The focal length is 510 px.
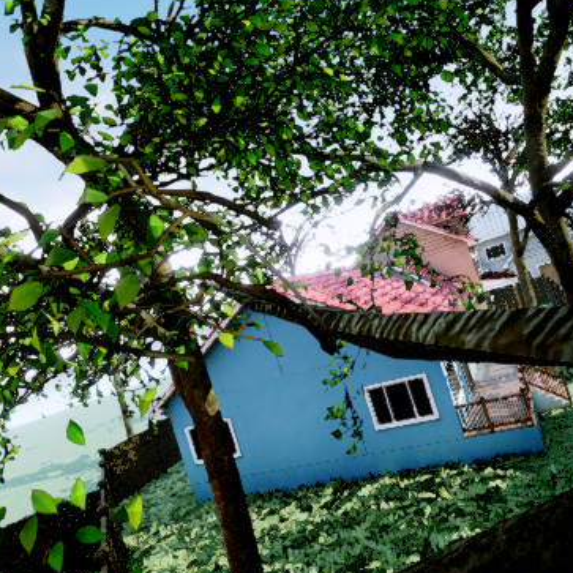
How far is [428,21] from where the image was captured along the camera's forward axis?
36.2 ft

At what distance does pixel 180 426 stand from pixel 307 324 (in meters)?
18.1

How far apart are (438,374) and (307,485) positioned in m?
5.86

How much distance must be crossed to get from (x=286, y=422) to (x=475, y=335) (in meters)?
16.4

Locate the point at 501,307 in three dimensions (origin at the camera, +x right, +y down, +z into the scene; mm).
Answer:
(16181, 1611, 37807)

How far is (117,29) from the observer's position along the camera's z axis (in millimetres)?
7410

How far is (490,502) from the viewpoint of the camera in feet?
40.1

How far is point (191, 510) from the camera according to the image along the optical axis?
711 inches

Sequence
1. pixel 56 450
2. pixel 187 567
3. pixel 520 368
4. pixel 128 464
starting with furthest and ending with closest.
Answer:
1. pixel 56 450
2. pixel 128 464
3. pixel 520 368
4. pixel 187 567

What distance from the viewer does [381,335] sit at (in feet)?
4.42

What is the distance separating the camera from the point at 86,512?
50.4 feet

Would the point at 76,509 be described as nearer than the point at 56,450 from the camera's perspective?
Yes

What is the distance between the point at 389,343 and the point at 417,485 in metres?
14.7

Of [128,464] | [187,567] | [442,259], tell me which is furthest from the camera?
[442,259]

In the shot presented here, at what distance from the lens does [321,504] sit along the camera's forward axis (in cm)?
1493

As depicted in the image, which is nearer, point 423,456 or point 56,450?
point 423,456

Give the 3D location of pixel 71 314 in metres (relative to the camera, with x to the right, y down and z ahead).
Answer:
(-0.93, 0.13, 2.19)

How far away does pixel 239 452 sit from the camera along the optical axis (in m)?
17.6

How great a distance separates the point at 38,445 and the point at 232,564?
179ft

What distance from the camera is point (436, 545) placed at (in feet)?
37.3

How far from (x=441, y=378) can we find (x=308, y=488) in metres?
5.89

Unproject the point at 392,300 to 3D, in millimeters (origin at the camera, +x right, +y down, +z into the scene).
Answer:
(3846, 547, 18226)

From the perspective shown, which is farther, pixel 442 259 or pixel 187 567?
pixel 442 259
